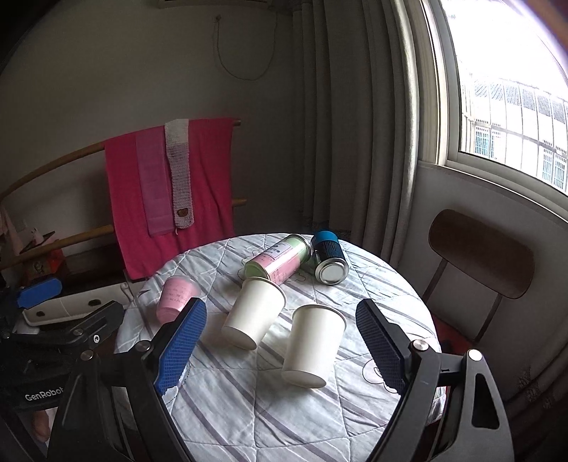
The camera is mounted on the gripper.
Which of point 129,215 or point 398,385 is the shorter distance from the camera?

point 398,385

the depth at point 293,151? [cm]

150.3

Looking at this photo, what's the depth of point 333,240? [cm]

44.5

What's the as-the-crow-flies distance from point 129,215 to point 398,385? [cm]

123.7

If I'm looking through this camera, how far away is point 192,78? [cm]

102.6

How far is point 336,368 from where the picture was taken? [cm]

24.2

